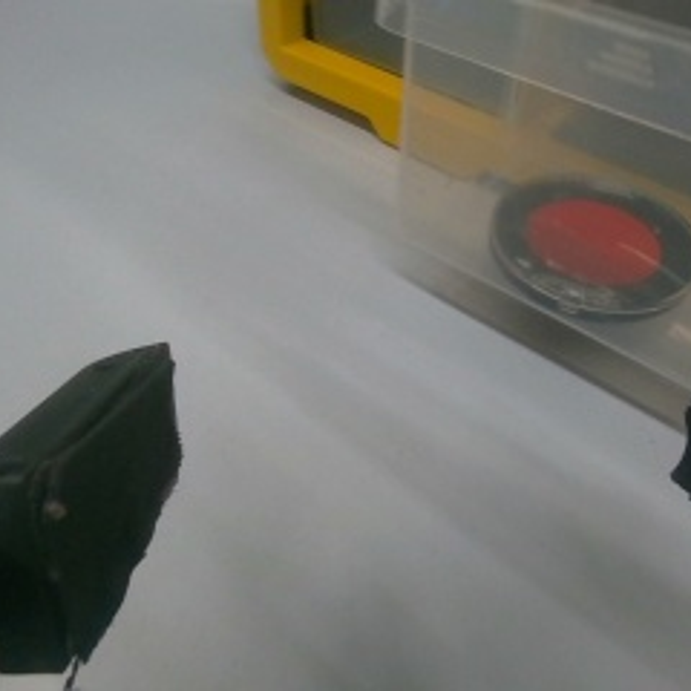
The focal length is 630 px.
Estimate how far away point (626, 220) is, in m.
0.144
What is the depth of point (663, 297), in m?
0.150
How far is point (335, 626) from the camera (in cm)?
13.9
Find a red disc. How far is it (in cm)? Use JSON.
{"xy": [591, 240], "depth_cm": 15.3}
